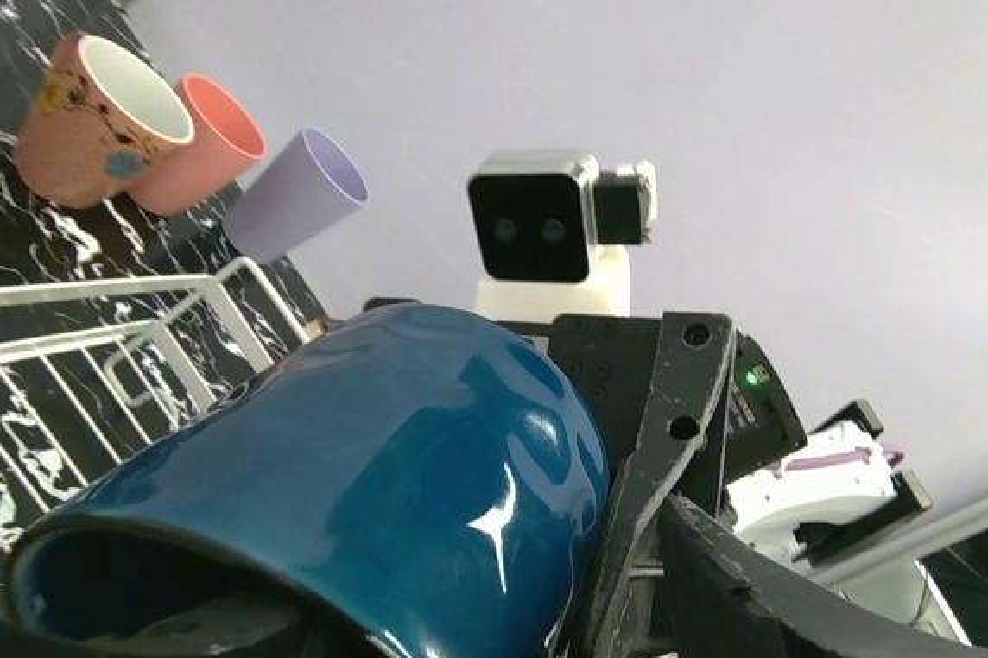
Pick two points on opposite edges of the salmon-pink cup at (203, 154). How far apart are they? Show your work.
Physical span ~ 11.0 cm
Edge pixels: (177, 211), (231, 95)
Span in pixels = sqrt((231 - 177)**2 + (211 - 95)**2) = 128 px
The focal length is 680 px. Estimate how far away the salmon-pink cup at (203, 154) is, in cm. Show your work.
Depth = focal length * physical span / span in pixels = 680 * 11.0 / 128 = 58.4 cm
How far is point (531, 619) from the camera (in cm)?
11.3
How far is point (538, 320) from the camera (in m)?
0.248
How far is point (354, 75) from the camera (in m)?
0.752
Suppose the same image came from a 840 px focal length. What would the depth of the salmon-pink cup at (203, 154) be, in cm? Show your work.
Depth = focal length * physical span / span in pixels = 840 * 11.0 / 128 = 72.2 cm
